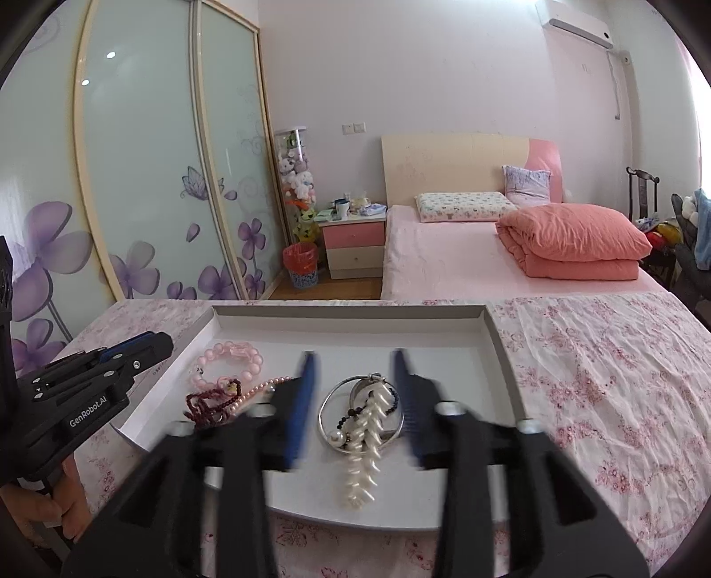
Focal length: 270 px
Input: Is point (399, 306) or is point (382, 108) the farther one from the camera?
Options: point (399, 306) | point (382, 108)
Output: point (382, 108)
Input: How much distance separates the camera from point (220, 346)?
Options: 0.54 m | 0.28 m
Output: 0.28 m
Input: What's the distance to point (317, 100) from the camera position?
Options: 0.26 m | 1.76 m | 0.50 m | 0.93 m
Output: 1.76 m
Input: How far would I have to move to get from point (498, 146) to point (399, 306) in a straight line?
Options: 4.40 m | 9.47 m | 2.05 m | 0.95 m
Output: 2.05 m
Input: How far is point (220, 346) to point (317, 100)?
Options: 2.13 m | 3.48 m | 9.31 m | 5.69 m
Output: 2.13 m
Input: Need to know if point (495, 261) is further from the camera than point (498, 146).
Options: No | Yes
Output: No
